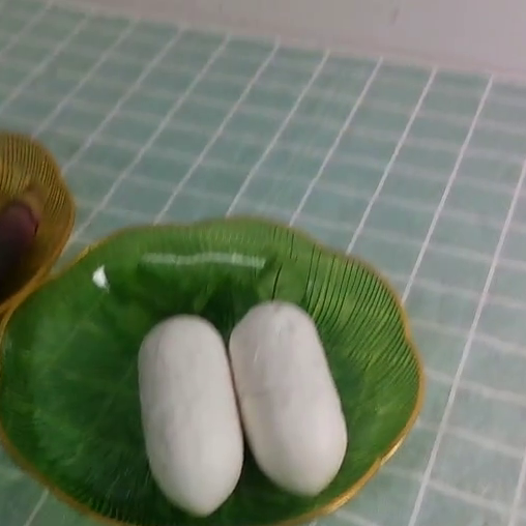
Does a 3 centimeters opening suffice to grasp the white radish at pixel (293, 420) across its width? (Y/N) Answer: N
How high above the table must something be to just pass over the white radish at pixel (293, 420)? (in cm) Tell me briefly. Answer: Its top is 5.4 centimeters up.
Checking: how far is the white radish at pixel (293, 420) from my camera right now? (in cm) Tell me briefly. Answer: Depth: 49.5 centimeters.
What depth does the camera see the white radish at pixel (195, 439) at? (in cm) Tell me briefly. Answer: Roughly 49.2 centimeters from the viewpoint.
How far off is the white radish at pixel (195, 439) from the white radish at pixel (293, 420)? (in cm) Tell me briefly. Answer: roughly 5.3 centimeters
